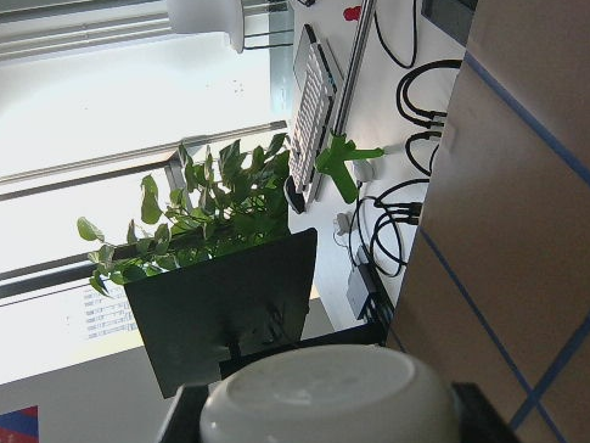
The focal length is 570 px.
Which of these two is further from the camera: the point at (277,413), the point at (298,3)? The point at (298,3)
The point at (544,7) further away than the point at (538,250)? Answer yes or no. No
Along the viewing direction, how far away is the point at (360,265)? No need to be exact. 112 cm
I'd like to know the distance between the point at (298,3) and the point at (544,7). No need to be exact. 81 cm
Tell me if the point at (399,102) is nearer to the camera than 96 cm. Answer yes or no. Yes
please estimate depth for the point at (543,374)
No need to be exact. 54 cm
